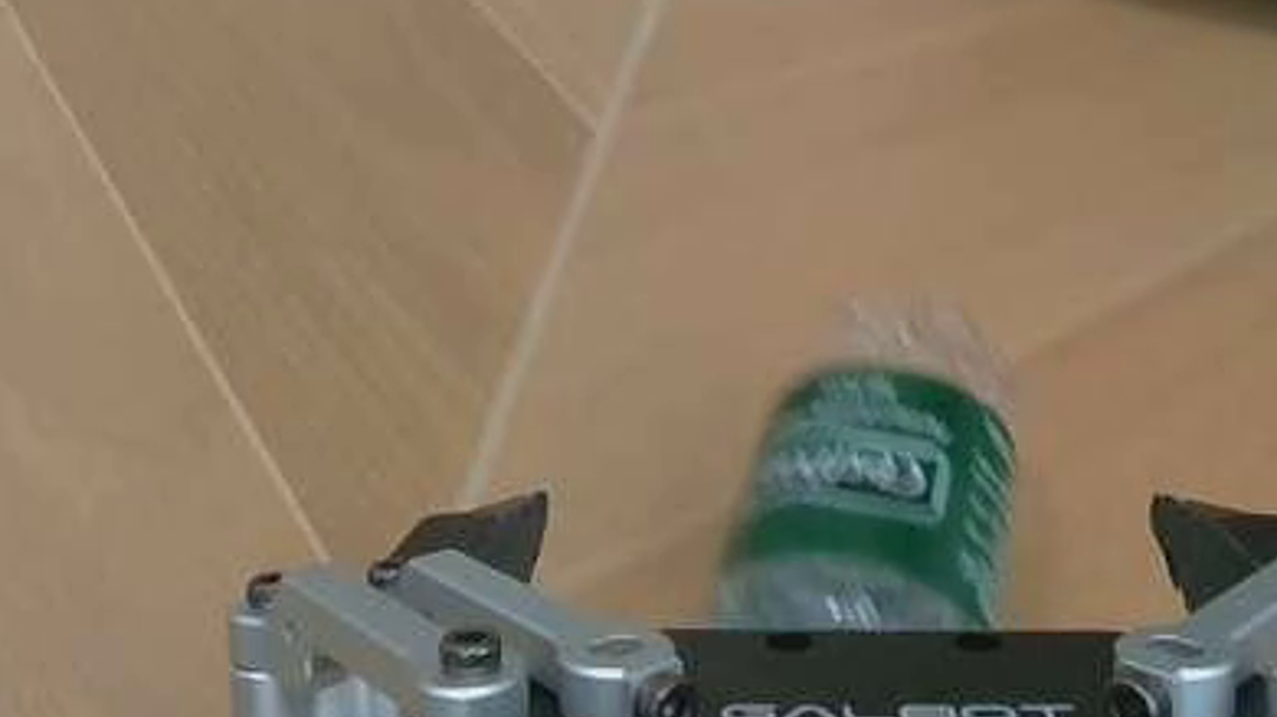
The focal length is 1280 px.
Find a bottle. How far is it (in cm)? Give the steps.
Pixel: (882, 479)
Endpoints: (754, 468), (1013, 468)
Size in pixels = 1013 - 754 = 259 px
Physical size ~ 5.6 cm
Distance = focal length * physical size / size in pixels = 1280 * 5.6 / 259 = 27.7 cm
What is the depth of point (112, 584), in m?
0.275
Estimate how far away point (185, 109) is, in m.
0.390
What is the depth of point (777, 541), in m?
0.254
